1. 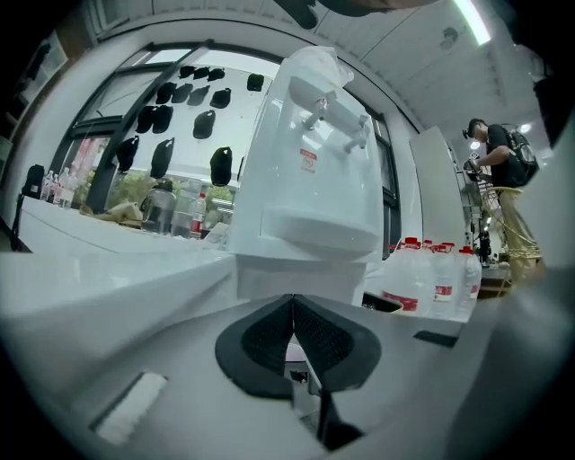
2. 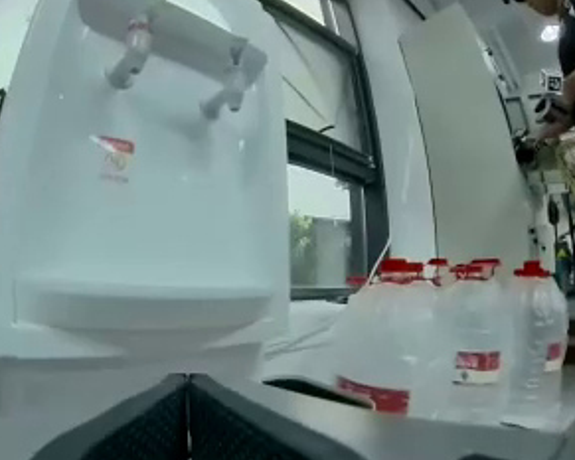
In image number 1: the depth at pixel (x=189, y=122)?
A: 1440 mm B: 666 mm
B
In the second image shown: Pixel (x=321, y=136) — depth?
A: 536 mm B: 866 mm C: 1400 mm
C
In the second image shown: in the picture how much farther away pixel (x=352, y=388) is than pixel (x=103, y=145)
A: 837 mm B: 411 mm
B
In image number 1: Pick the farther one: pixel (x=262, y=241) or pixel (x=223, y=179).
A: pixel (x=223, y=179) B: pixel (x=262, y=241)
A
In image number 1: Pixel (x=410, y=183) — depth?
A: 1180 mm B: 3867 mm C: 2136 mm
A
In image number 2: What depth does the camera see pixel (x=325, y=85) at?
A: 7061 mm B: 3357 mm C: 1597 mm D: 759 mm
C
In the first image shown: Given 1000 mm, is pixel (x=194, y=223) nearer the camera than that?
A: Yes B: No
A
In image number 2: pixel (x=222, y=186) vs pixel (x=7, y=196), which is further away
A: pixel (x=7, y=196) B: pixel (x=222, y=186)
B
